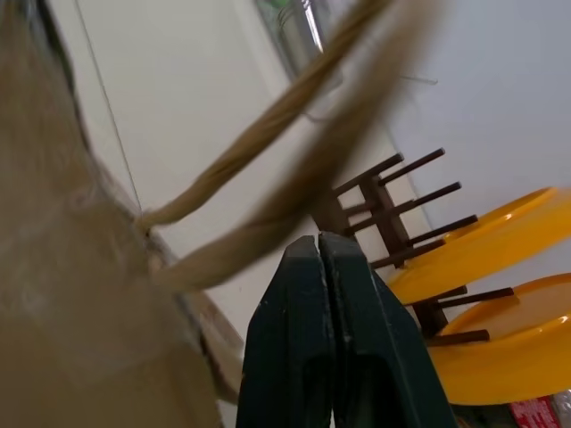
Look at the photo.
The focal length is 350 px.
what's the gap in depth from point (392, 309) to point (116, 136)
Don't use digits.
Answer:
Six inches
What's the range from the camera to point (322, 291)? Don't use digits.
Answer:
Three inches
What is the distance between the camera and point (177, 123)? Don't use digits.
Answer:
Eleven inches
